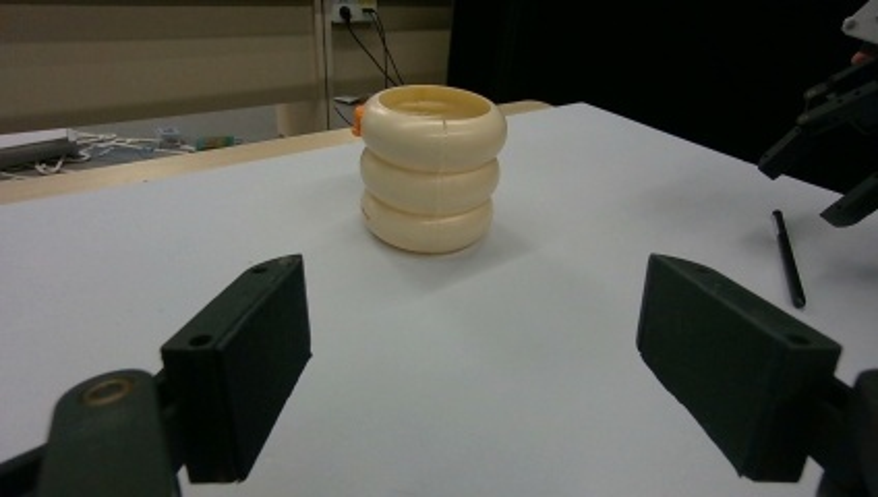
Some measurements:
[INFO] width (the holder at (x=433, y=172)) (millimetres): 96
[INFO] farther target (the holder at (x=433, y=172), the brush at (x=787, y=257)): brush
